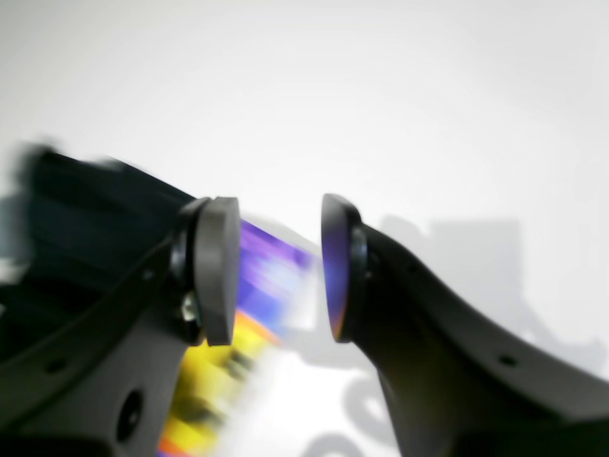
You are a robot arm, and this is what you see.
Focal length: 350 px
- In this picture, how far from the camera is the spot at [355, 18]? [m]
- 0.268 meters.
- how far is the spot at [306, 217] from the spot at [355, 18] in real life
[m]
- 0.160 meters.
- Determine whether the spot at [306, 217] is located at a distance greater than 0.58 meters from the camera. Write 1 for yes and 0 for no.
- 0
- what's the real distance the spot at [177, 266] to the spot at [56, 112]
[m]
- 0.254 meters.
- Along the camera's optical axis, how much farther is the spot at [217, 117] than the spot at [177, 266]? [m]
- 0.176 meters.
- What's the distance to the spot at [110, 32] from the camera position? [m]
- 0.262 meters.
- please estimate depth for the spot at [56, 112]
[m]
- 0.253 meters.
